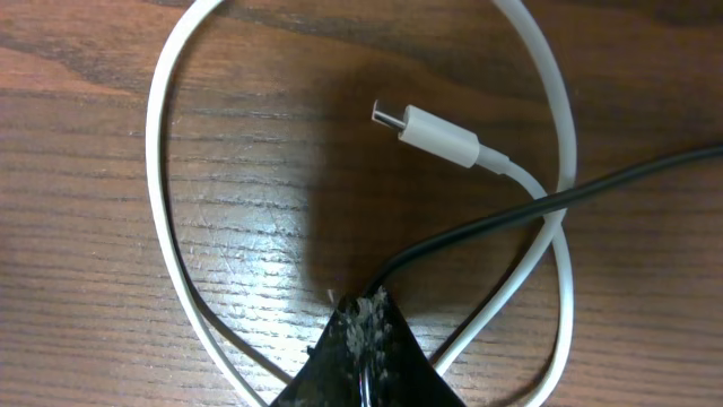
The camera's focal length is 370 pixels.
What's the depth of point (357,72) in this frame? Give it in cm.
8.4 cm
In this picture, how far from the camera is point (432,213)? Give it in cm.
9.0 cm
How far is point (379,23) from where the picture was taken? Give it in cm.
8.1 cm
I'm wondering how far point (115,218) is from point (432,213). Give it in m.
0.084 m
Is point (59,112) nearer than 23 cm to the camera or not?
yep
